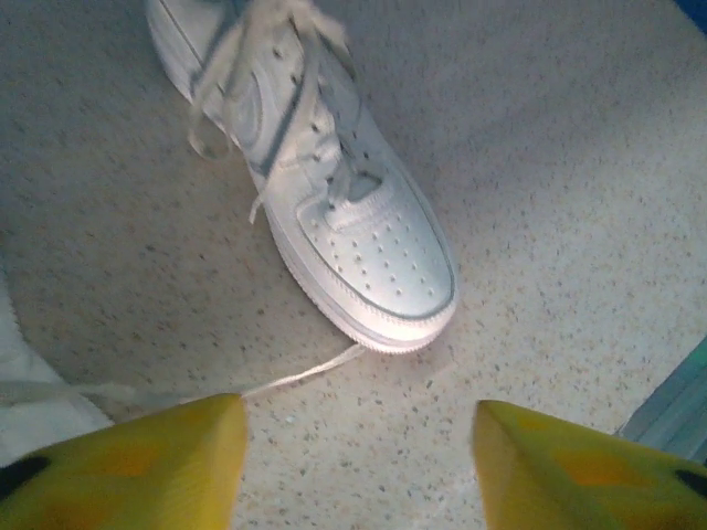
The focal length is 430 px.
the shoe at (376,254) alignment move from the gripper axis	1 centimetre right / 2 centimetres down
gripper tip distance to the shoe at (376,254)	13 centimetres
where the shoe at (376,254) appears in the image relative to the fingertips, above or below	above
